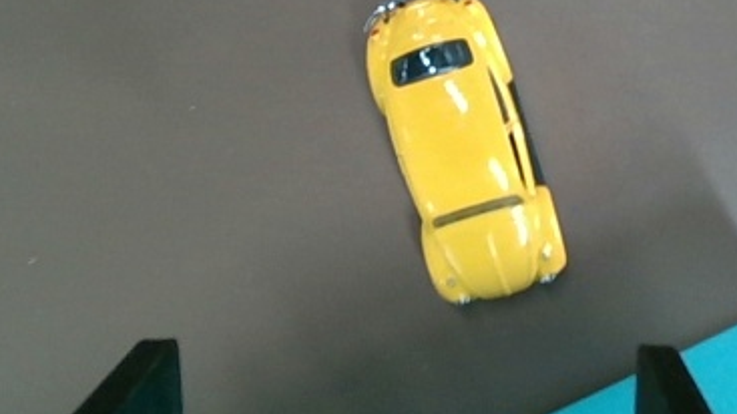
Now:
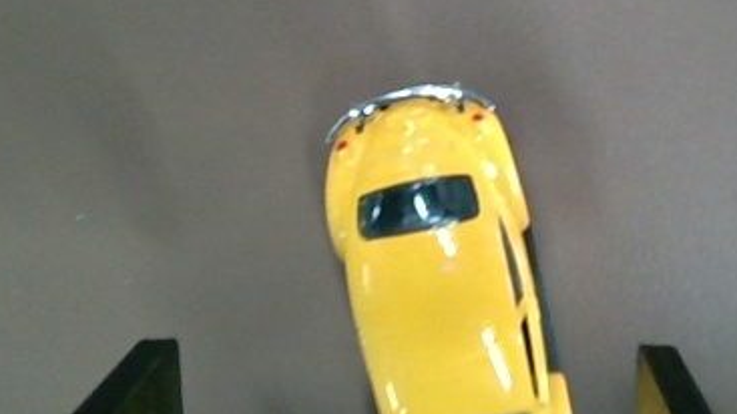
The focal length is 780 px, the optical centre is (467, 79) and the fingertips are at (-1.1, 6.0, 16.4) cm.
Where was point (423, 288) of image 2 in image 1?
[439, 116]
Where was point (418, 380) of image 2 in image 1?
[441, 180]
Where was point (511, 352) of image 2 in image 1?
[504, 159]
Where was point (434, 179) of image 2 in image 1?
[440, 43]
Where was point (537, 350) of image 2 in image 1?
[523, 159]
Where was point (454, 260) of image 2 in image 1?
[459, 95]
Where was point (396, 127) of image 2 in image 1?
[411, 15]
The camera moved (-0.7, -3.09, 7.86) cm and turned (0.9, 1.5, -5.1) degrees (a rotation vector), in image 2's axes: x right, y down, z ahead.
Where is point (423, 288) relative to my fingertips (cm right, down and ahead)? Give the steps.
Same point in image 1: (439, 116)
Lens distortion: small
Corrected for the turn = (439, 116) rotated by (-0.9, -1.5, 5.1) degrees = (415, 125)
Shift in y = 125 - 288 = -163 px
Pixels from centre = 125 - 79 = 46 px
Depth = (focal length · move down - pixels from centre · move ahead) / shift = (780 · (-3.09) - 46 · 7.86) / (-163) = (-2410.2 - 361.56) / (-163) = -2771.76 / (-163) = 17.0 cm
Right of the camera = (x - centre x) · depth / focal length = (423 - 467) · 17.0 / 780 = -1.0 cm
Down from the camera = (y - centre y) · depth / focal length = (288 - 79) · 17.0 / 780 = 4.6 cm
Offset = (right, down, depth) - fingertips = (-1.0, 4.6, 17.0) - (-1.1, 6.0, 16.4) = (0.1, -1.4, 0.6) cm
Between the fingers? maybe
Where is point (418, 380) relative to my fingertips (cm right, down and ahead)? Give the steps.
Same point in image 1: (441, 180)
Lens distortion: small
Corrected for the turn = (441, 180) rotated by (-0.9, -1.5, 5.1) degrees = (411, 189)
Shift in y = 189 - 380 = -191 px
Pixels from centre = 189 - 79 = 110 px
Depth = (focal length · move down - pixels from centre · move ahead) / shift = (780 · (-3.09) - 110 · 7.86) / (-191) = (-2410.2 - 864.6) / (-191) = -3274.8 / (-191) = 17.1 cm
Right of the camera = (x - centre x) · depth / focal length = (418 - 467) · 17.1 / 780 = -1.1 cm
Down from the camera = (y - centre y) · depth / focal length = (380 - 79) · 17.1 / 780 = 6.6 cm
Offset = (right, down, depth) - fingertips = (-1.1, 6.6, 17.1) - (-1.1, 6.0, 16.4) = (0.0, 0.6, 0.7) cm
Between the fingers? maybe
